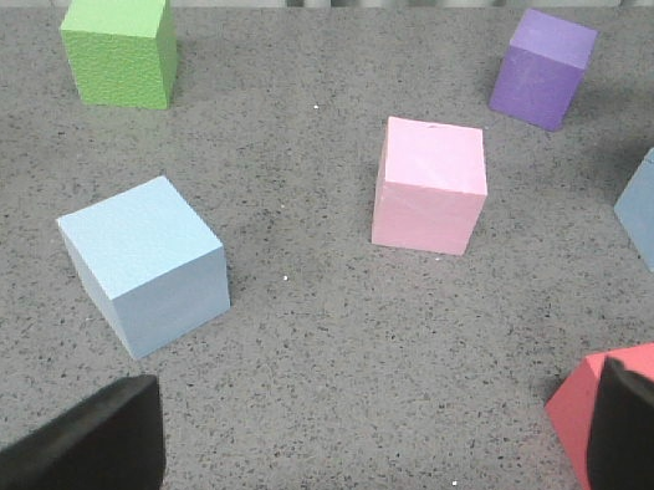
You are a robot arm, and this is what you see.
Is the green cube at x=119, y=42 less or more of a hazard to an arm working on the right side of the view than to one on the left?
less
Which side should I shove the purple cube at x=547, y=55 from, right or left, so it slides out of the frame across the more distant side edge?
right
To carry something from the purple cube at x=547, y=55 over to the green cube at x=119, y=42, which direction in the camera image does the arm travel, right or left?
left
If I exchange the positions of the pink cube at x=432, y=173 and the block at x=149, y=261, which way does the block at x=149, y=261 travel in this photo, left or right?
right
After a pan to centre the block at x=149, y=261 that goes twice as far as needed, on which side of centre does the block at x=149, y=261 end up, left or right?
right
